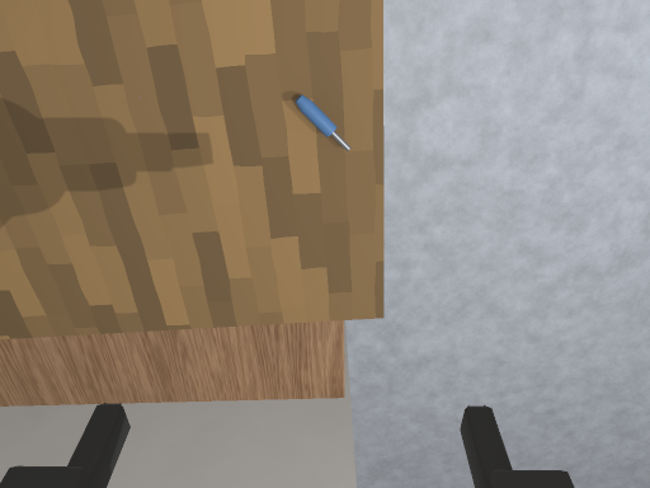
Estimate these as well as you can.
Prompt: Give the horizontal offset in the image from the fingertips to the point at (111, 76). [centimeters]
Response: left by 13.4 centimeters

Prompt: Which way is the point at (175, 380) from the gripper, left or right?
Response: left

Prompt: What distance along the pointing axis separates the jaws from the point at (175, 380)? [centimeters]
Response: 22.5 centimeters

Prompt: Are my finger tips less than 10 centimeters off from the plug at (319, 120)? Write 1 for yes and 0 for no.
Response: 0

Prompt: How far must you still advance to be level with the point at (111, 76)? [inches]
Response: 9.2 inches

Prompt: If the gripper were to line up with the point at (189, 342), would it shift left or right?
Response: left

